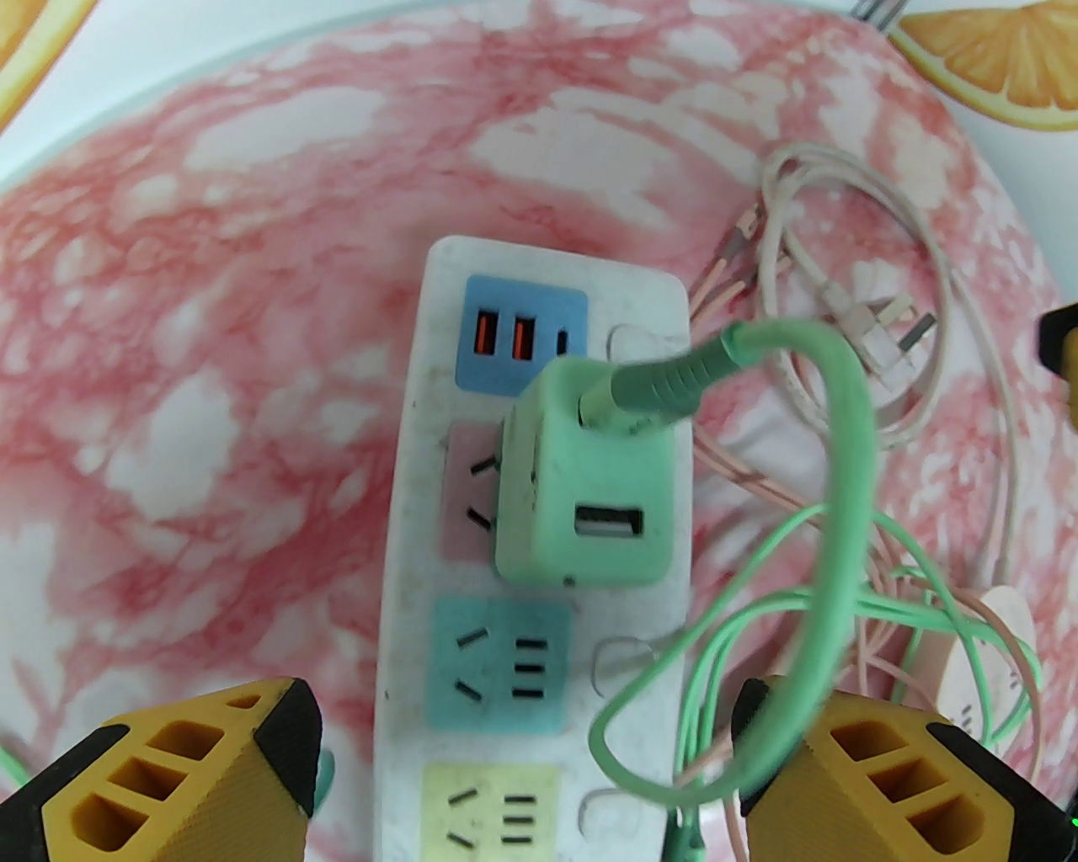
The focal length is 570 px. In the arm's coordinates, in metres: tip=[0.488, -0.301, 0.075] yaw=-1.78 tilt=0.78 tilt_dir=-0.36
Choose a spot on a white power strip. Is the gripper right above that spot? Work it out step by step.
White power strip: at (404, 522)
Where the gripper would land: (472, 672)
Error right in the picture ≈ -0.016 m
Error up in the picture ≈ 0.036 m
Picture right, in the arm's axes = (cos(yaw), sin(yaw)) = (cos(-1.78), sin(-1.78)) = (-0.208, -0.978)
Picture up, in the arm's axes = (-sin(yaw), cos(yaw)) = (0.978, -0.208)
Move = error right × picture right + error up × picture up = -0.016 × (-0.208, -0.978) + 0.036 × (0.978, -0.208) = (0.039, 0.008) m
Goal = tip + move = (0.488, -0.301) + (0.039, 0.008) = (0.527, -0.293) m
Distance to move = √(0.039² + 0.008²) = 0.040 m
Lined up (within 0.02 m)? 0.040 ≥ 0.02, so no
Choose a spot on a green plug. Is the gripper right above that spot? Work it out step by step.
Green plug: at (581, 497)
Where the gripper would land: (472, 672)
Error right in the picture ≈ 0.013 m
Error up in the picture ≈ 0.034 m
Picture right, in the arm's axes = (cos(yaw), sin(yaw)) = (cos(-1.78), sin(-1.78)) = (-0.208, -0.978)
Picture up, in the arm's axes = (-sin(yaw), cos(yaw)) = (0.978, -0.208)
Move = error right × picture right + error up × picture up = 0.013 × (-0.208, -0.978) + 0.034 × (0.978, -0.208) = (0.031, -0.020) m
Goal = tip + move = (0.488, -0.301) + (0.031, -0.020) = (0.519, -0.321) m
Distance to move = √(0.031² + (-0.020)²) = 0.037 m
Lined up (within 0.02 m)? 0.037 ≥ 0.02, so no
